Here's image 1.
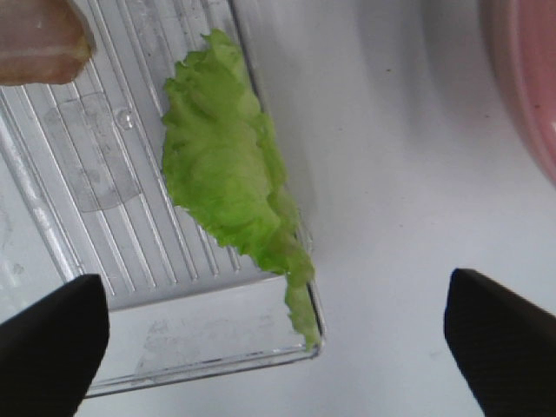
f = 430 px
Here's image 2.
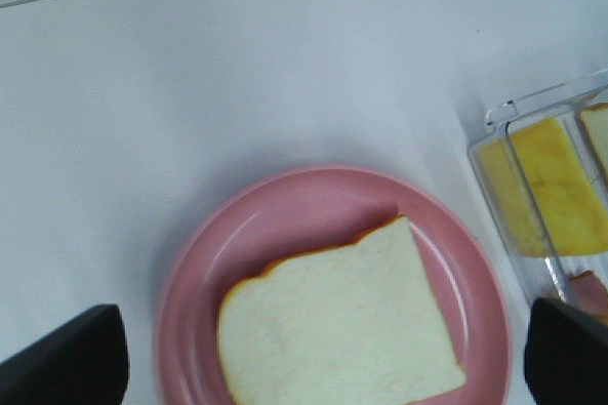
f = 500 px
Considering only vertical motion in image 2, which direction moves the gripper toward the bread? Down
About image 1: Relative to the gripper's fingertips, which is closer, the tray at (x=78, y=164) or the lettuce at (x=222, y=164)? The lettuce
